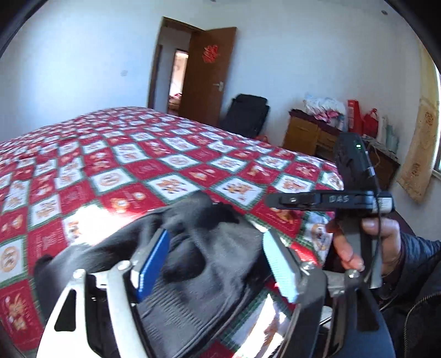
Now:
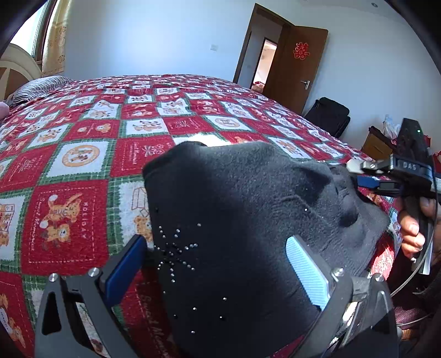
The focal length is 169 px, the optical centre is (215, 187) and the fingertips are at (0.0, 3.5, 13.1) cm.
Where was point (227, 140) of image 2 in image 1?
[104, 208]
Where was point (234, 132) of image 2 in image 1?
[112, 192]
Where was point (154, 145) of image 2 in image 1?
[49, 234]
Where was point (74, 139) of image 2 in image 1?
[2, 241]
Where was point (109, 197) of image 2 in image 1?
[32, 293]
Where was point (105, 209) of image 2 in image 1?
[34, 303]
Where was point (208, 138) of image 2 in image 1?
[87, 211]
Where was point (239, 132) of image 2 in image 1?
[117, 191]
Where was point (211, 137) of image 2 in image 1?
[91, 209]
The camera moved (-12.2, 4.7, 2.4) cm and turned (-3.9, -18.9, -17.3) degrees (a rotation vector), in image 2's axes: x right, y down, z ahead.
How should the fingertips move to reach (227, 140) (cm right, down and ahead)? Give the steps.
Match in image 1: (104, 208)
Lens distortion: too large to triangulate
Estimated depth ≈ 26.8 cm
Right of the camera ≈ 2.0 cm
Down from the camera ≈ -7.7 cm
From the fingertips = (right, down, depth) - fingertips = (2.0, -7.7, 26.8) - (0.0, 3.5, 13.1) = (2.0, -11.2, 13.7) cm
Is that point where the fingertips would close? no
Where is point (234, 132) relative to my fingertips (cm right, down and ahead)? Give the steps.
Match in image 1: (112, 192)
Lens distortion: too large to triangulate
Estimated depth ≈ 30.4 cm
Right of the camera ≈ 3.7 cm
Down from the camera ≈ -10.4 cm
From the fingertips = (right, down, depth) - fingertips = (3.7, -10.4, 30.4) - (0.0, 3.5, 13.1) = (3.7, -13.9, 17.3) cm
Is that point where the fingertips would close? no
